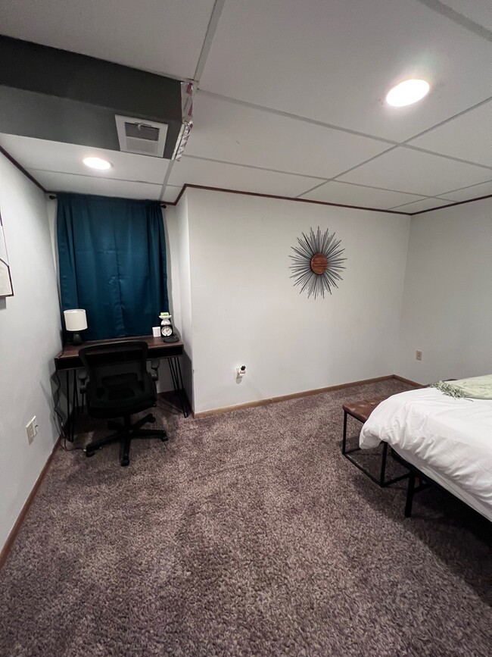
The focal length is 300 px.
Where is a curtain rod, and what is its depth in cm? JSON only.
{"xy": [54, 197], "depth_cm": 304.7}
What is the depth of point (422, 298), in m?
4.025
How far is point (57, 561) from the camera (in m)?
1.930
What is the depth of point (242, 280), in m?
3.339
